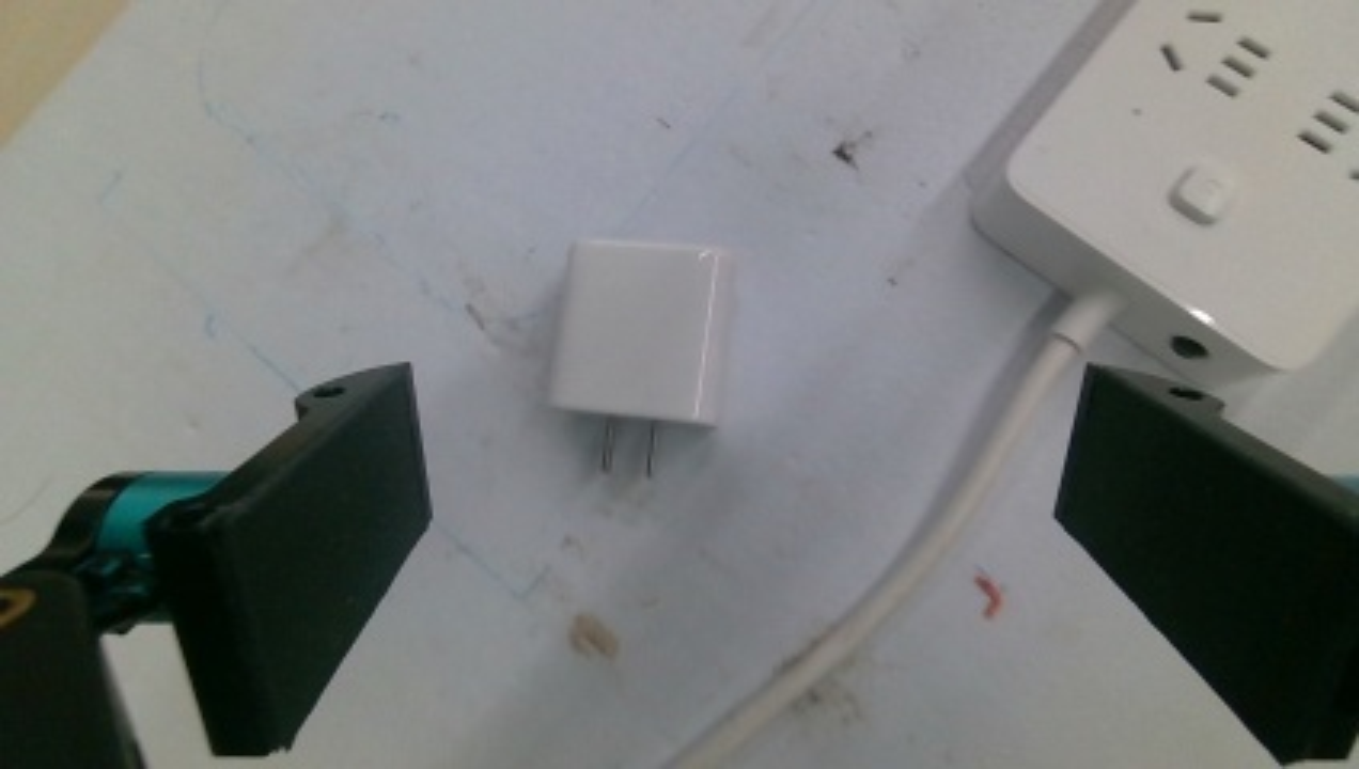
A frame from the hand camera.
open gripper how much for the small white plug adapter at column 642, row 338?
4.5cm
